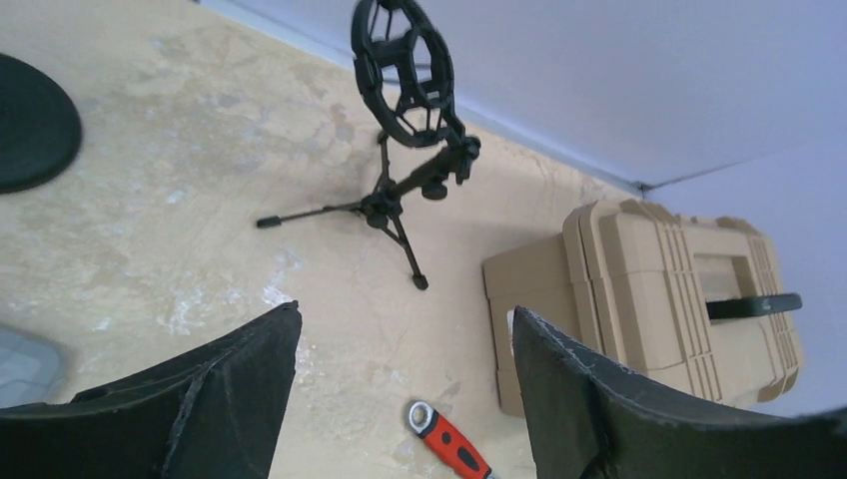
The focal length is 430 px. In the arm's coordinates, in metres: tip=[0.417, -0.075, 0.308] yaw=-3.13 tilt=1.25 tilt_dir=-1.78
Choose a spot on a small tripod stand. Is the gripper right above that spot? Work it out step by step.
Small tripod stand: pixel (378, 207)
Where the gripper would land: (228, 361)
Offset right in the image: about 0.105 m
Offset up in the image: about 0.152 m
Image right, in the arm's axes = (cos(yaw), sin(yaw)) = (cos(-3.13), sin(-3.13)) = (-1.000, -0.012)
Image up, in the arm's axes = (-sin(yaw), cos(yaw)) = (0.012, -1.000)
Move = offset right * image right + offset up * image up = 0.105 * (-1.000, -0.012) + 0.152 * (0.012, -1.000) = (-0.103, -0.153) m
Target = tip + move = (0.417, -0.075) + (-0.103, -0.153) = (0.314, -0.228) m
Distance to move = sqrt((-0.103)^2 + (-0.153)^2) = 0.184 m
Lined up (within 0.02 m)? 0.184 >= 0.02, so no
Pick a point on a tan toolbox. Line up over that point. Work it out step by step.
Tan toolbox: pixel (618, 278)
Where the gripper would land: (228, 361)
Offset right in the image: about 0.292 m
Offset up in the image: about 0.078 m
Image right, in the arm's axes = (cos(yaw), sin(yaw)) = (cos(-3.13), sin(-3.13)) = (-1.000, -0.012)
Image up, in the arm's axes = (-sin(yaw), cos(yaw)) = (0.012, -1.000)
Move = offset right * image right + offset up * image up = 0.292 * (-1.000, -0.012) + 0.078 * (0.012, -1.000) = (-0.291, -0.082) m
Target = tip + move = (0.417, -0.075) + (-0.291, -0.082) = (0.126, -0.157) m
Distance to move = sqrt((-0.291)^2 + (-0.082)^2) = 0.302 m
Lined up before the move (within 0.02 m)? 0.302 >= 0.02, so no
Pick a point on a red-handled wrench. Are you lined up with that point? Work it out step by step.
Red-handled wrench: pixel (450, 446)
Where the gripper would land: (228, 361)
Offset right in the image: about 0.238 m
Offset up in the image: about -0.080 m
Image right, in the arm's axes = (cos(yaw), sin(yaw)) = (cos(-3.13), sin(-3.13)) = (-1.000, -0.012)
Image up, in the arm's axes = (-sin(yaw), cos(yaw)) = (0.012, -1.000)
Move = offset right * image right + offset up * image up = 0.238 * (-1.000, -0.012) + (-0.080) * (0.012, -1.000) = (-0.239, 0.077) m
Target = tip + move = (0.417, -0.075) + (-0.239, 0.077) = (0.178, 0.002) m
Distance to move = sqrt((-0.239)^2 + 0.077^2) = 0.251 m
Lined up (within 0.02 m)? 0.251 >= 0.02, so no
